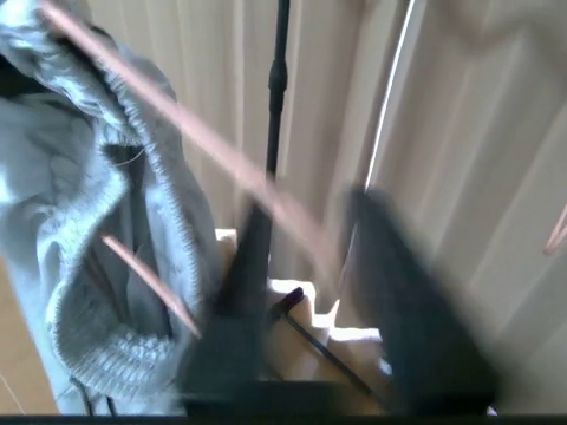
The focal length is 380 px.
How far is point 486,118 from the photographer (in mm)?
619

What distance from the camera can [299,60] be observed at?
82.4 centimetres

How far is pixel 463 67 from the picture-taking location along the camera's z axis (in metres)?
0.596

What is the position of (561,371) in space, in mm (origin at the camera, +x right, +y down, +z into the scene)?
(589, 336, 799)

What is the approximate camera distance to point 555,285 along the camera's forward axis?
705 millimetres

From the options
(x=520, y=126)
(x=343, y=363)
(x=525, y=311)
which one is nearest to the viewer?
(x=520, y=126)

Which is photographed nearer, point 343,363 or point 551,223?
point 551,223

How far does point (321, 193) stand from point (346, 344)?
1.732 ft

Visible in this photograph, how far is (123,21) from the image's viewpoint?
118.9 cm

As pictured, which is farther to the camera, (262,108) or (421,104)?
(262,108)

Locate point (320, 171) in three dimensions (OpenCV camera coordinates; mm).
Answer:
(95, -103, 974)

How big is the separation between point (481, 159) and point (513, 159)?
4.9cm

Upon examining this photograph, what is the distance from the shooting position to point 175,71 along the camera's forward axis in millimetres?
1154

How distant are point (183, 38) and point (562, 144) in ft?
2.987

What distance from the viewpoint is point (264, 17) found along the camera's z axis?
0.831 m

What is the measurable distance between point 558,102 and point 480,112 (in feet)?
0.348

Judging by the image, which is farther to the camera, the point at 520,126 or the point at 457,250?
the point at 457,250

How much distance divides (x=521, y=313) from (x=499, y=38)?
55.7 cm

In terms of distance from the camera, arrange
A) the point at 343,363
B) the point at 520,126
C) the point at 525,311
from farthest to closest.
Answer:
the point at 343,363 → the point at 525,311 → the point at 520,126

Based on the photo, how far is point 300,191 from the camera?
106.4 cm

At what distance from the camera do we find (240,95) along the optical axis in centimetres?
100.9

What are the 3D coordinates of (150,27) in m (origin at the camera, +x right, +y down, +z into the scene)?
(-0.383, -0.534, 1.109)

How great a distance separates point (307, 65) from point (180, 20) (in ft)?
1.362
